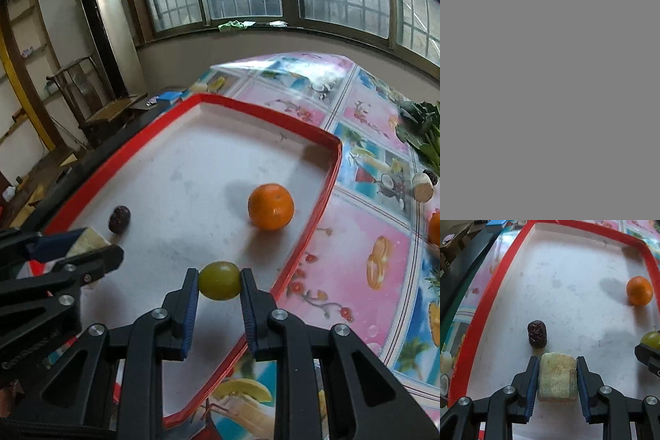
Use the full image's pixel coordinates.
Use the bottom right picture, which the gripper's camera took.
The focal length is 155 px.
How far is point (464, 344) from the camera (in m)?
0.111
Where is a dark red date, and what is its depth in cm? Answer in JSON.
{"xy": [537, 333], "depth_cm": 13.0}
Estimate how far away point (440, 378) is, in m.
0.124
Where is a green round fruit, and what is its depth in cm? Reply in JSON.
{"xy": [652, 340], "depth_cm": 11.8}
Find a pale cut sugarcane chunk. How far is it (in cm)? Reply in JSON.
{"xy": [557, 378], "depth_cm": 8.8}
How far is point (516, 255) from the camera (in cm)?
18.4
